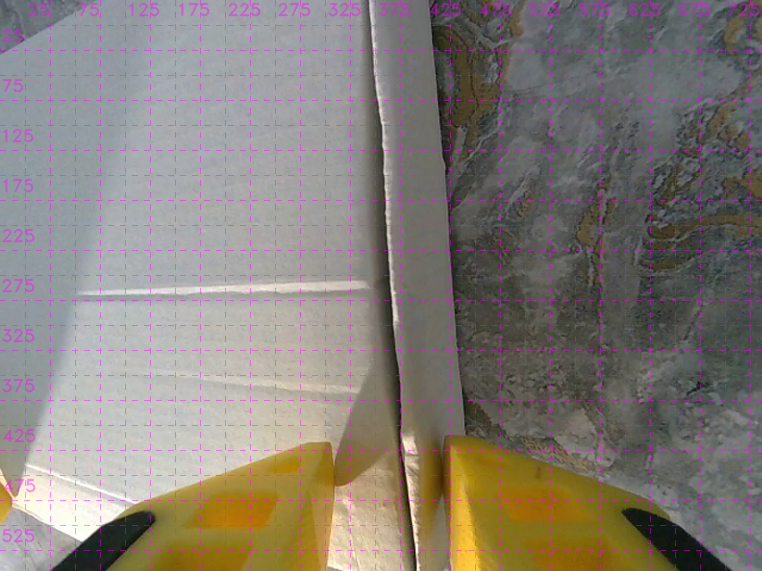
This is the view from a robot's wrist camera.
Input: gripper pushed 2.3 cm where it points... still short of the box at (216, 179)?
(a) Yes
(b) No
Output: a
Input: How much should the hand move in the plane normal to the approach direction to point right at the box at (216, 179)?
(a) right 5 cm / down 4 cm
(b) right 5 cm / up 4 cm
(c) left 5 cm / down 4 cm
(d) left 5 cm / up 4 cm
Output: d
